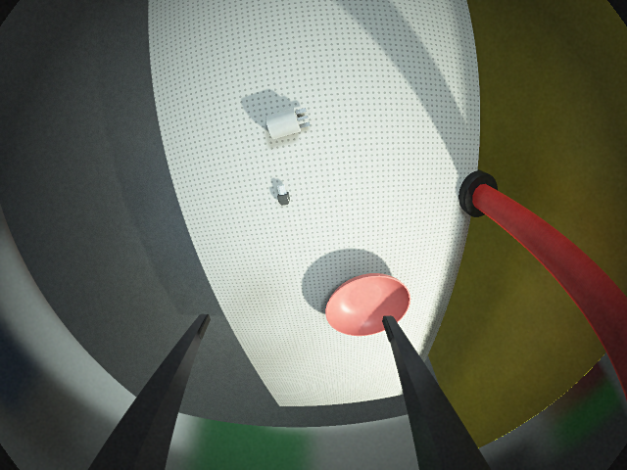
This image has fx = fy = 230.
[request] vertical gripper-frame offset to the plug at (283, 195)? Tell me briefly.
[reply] Around 0.5 centimetres up, I think.
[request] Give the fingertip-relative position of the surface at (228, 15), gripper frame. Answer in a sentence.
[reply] The fingertips need to go 11.5 centimetres to the left, 31.2 centimetres up and 25.6 centimetres forward.
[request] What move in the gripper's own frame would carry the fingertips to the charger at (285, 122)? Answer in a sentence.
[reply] The move is 2.2 centimetres to the left, 11.6 centimetres up and 22.5 centimetres forward.
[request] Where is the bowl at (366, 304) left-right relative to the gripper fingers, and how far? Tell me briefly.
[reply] Estimate: 13.4 centimetres to the right.
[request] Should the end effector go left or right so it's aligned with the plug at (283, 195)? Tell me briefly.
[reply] Confirmed: left.
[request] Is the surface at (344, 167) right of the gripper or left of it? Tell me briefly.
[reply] Easy: right.
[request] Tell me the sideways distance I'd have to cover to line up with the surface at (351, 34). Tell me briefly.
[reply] 7.1 centimetres to the right, approximately.
